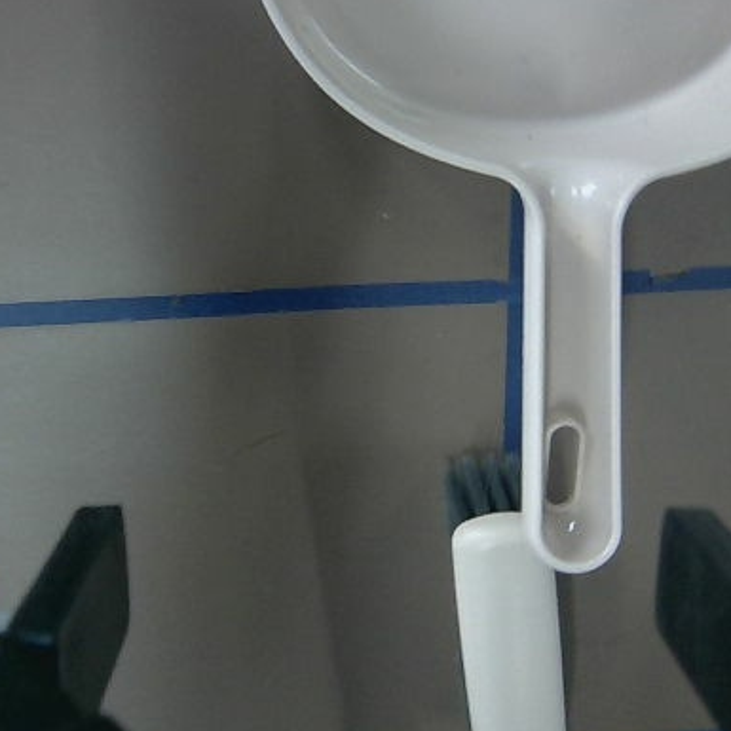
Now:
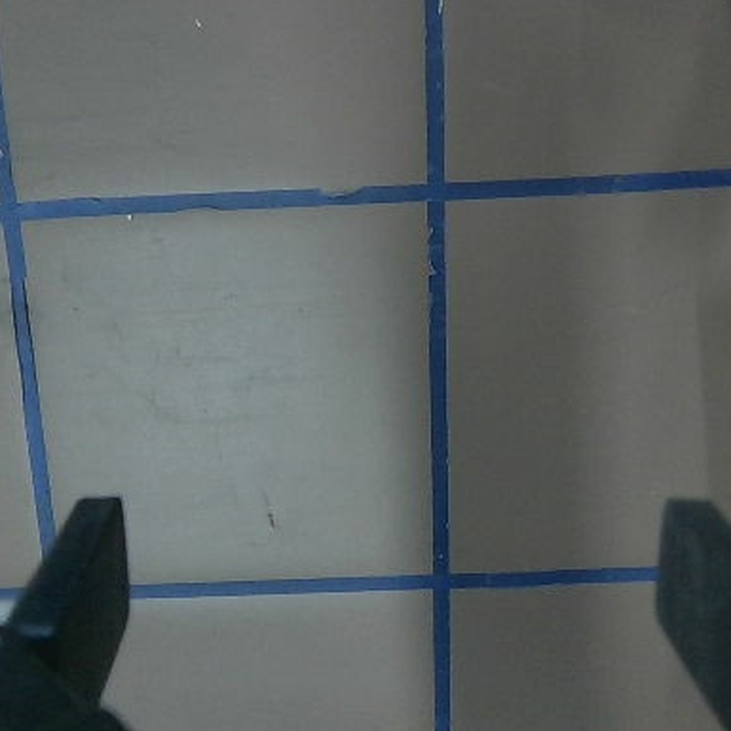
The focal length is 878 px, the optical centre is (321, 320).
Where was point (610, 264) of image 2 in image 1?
[174, 413]
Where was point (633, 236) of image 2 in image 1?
[203, 376]
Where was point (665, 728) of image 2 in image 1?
out of view
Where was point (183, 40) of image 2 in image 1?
out of view
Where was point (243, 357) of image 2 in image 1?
out of view
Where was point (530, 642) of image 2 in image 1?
out of view
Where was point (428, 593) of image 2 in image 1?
out of view
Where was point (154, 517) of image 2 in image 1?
out of view
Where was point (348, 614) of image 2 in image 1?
out of view
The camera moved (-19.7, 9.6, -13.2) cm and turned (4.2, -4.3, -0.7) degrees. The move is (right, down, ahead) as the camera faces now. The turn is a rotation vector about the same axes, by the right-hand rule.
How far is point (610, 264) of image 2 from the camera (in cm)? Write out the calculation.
In image 1: (174, 413)
Lens distortion: small
With the camera's turn undone = (174, 413) rotated by (-4.2, 4.3, 0.7) degrees = (238, 476)
Parallax in x = 238 - 610 = -372 px
Pixels from centre = 238 - 321 = -83 px
Depth = (focal length · move right - pixels from centre · move ahead) / parallax = (878 · (-19.7) - (-83) · (-13.2)) / (-372) = (-17296.6 - 1095.6) / (-372) = -18392.2 / (-372) = 49.4 cm
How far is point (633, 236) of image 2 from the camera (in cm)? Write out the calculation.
In image 1: (203, 376)
Lens distortion: small
With the camera's turn undone = (203, 376) rotated by (-4.2, 4.3, 0.7) degrees = (268, 439)
Parallax in x = 268 - 633 = -365 px
Pixels from centre = 268 - 321 = -53 px
Depth = (focal length · move right - pixels from centre · move ahead) / parallax = (878 · (-19.7) - (-53) · (-13.2)) / (-365) = (-17296.6 - 699.6) / (-365) = -17996.2 / (-365) = 49.3 cm
